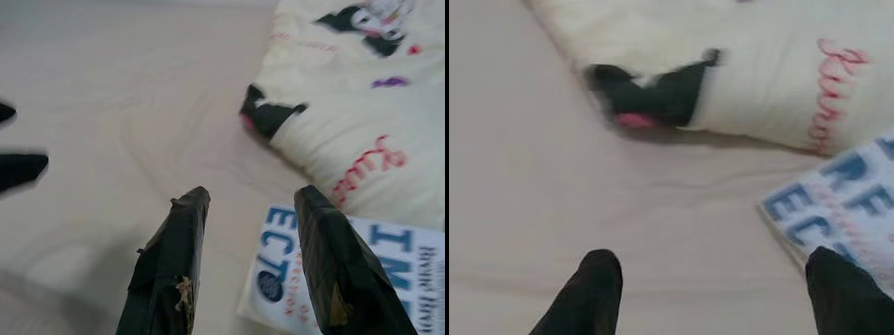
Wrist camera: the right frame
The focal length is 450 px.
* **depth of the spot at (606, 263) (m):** 0.10
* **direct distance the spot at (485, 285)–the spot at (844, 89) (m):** 0.36
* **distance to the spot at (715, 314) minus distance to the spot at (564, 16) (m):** -0.19
